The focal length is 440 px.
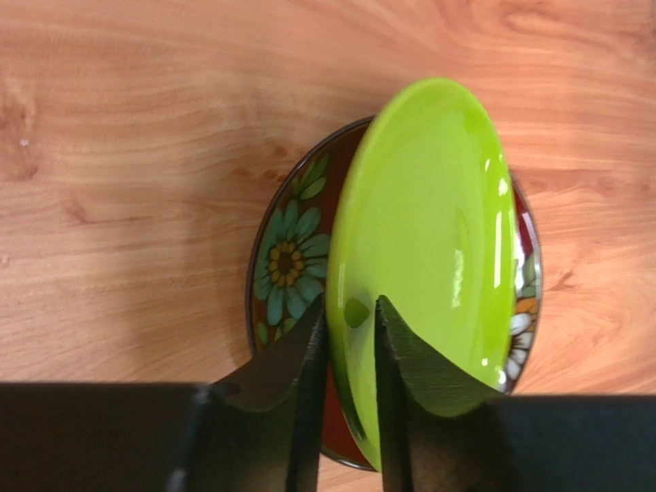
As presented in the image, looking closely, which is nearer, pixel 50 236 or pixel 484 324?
pixel 50 236

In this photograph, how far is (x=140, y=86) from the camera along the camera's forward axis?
16.5 centimetres

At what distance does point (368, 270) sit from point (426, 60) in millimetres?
129

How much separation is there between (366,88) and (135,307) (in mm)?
136

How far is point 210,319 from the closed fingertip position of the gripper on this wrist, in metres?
0.062

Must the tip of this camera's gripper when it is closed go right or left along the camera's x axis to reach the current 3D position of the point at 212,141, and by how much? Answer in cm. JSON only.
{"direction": "left", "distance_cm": 5.3}

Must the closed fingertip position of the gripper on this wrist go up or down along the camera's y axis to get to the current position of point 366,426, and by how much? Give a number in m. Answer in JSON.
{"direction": "down", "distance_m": 0.033}

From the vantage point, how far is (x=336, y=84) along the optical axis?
198mm

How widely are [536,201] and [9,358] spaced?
0.847 feet

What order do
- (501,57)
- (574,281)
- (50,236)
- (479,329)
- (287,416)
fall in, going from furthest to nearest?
1. (574,281)
2. (501,57)
3. (479,329)
4. (50,236)
5. (287,416)

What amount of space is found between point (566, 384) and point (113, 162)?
0.279 m

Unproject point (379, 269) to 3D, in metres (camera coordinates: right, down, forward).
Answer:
(0.018, 0.008, 0.152)

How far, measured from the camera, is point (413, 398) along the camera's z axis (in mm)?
66

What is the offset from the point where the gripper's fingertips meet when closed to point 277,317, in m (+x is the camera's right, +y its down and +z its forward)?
(-0.026, 0.005, 0.010)

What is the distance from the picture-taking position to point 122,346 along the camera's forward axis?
6.46 inches

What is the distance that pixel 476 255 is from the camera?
19.3cm

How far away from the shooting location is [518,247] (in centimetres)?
21.0

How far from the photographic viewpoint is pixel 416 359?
0.090m

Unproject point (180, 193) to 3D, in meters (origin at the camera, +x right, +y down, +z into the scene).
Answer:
(-0.056, -0.020, 0.172)

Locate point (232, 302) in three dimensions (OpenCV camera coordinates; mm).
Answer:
(-38, 23, 181)

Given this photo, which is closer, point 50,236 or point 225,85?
point 50,236

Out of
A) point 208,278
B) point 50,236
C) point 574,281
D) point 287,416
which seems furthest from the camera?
point 574,281

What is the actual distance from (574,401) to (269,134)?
0.556 ft

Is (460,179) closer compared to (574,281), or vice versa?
(460,179)

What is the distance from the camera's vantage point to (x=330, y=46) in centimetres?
19.7

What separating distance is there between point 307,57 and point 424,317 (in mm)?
120

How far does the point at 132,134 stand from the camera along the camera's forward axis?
0.164 meters
